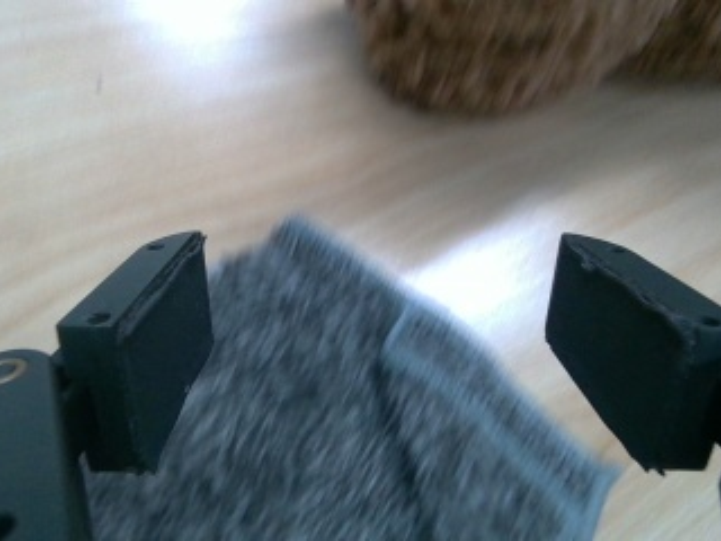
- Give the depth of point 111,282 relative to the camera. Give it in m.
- 0.080 meters
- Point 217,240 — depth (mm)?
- 176 millimeters
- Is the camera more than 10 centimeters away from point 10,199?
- Yes
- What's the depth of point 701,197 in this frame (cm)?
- 21.7 centimeters
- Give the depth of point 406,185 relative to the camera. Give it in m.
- 0.199 meters
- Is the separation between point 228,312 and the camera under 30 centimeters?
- Yes
